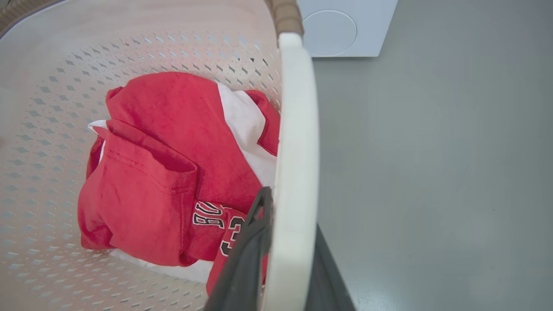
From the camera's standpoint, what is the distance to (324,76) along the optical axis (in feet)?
1.328

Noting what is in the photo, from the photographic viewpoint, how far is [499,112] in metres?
0.351

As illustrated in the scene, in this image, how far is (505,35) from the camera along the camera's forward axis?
14.61 inches

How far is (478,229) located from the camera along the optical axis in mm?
325

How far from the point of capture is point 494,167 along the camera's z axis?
1.112ft

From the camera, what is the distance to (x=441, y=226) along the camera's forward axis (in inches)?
13.58

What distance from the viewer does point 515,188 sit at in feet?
1.052

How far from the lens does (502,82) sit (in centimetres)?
35.9

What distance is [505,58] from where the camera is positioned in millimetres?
365
